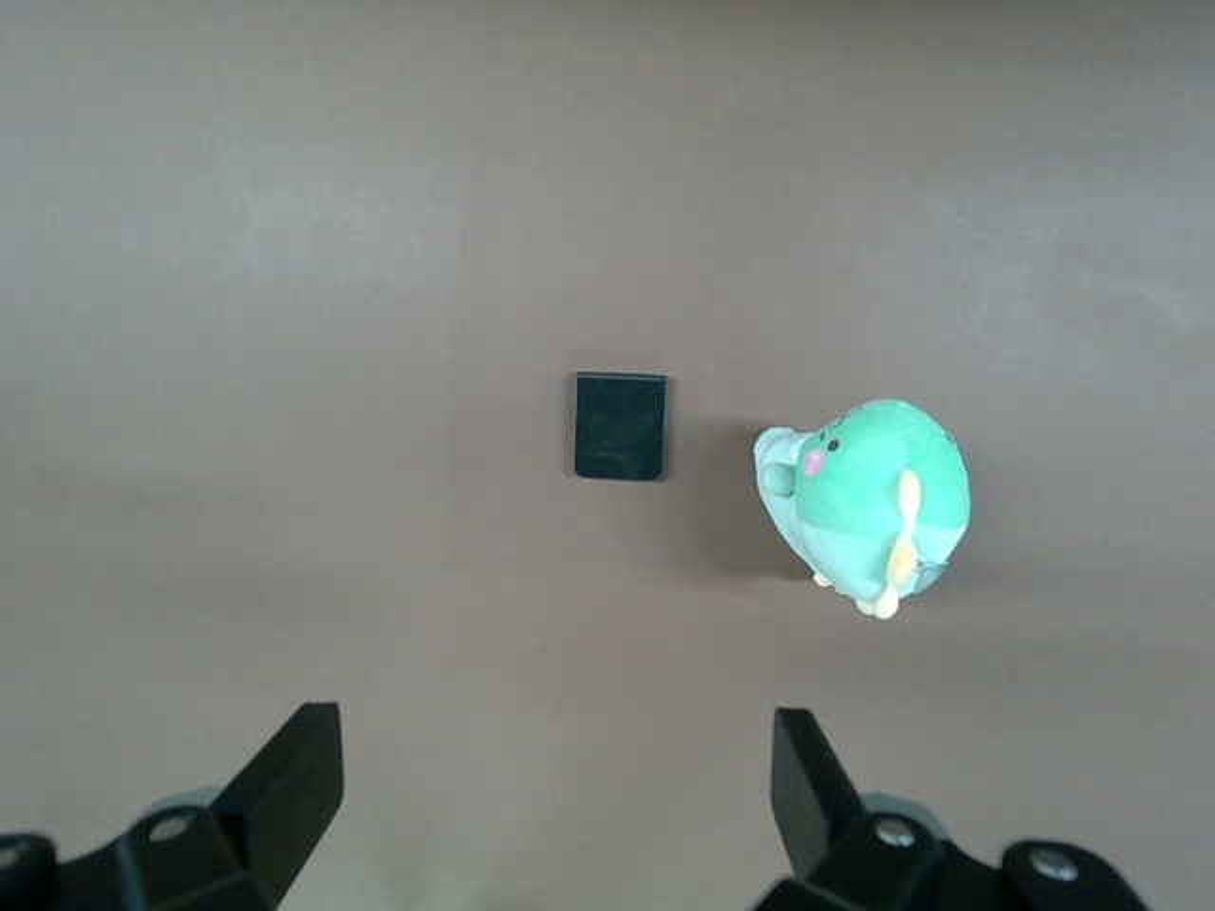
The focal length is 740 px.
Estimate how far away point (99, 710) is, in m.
0.658
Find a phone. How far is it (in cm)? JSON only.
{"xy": [621, 407], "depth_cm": 58.8}
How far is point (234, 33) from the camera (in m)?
0.563
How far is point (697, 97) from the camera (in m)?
0.558
